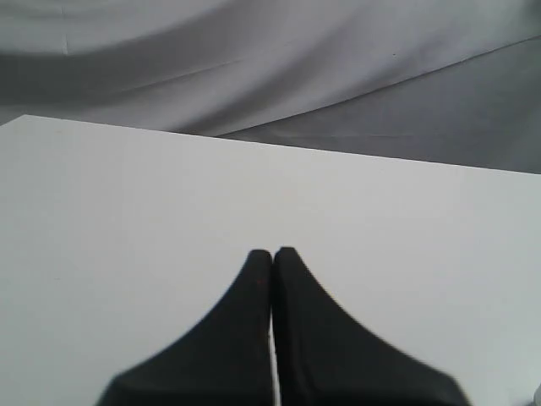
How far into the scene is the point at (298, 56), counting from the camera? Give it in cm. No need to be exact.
111

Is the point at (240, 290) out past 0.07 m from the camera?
Yes.

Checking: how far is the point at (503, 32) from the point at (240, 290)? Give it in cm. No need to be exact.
121

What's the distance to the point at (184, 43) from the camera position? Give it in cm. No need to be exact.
110

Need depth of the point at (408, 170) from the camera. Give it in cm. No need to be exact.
65

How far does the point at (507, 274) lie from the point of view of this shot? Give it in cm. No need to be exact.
43

